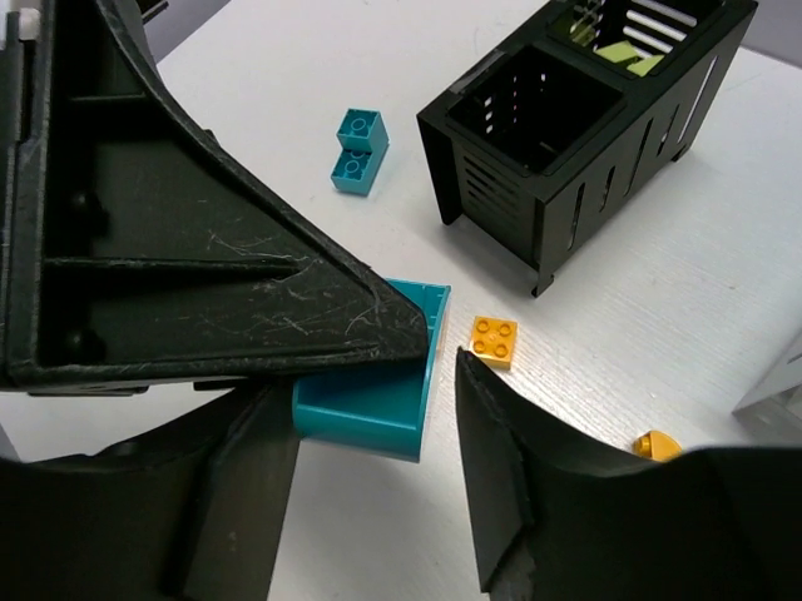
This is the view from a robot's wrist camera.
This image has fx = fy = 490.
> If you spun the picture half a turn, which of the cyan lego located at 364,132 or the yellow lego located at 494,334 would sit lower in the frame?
the cyan lego
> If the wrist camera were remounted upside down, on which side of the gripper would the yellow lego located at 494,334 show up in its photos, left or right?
left
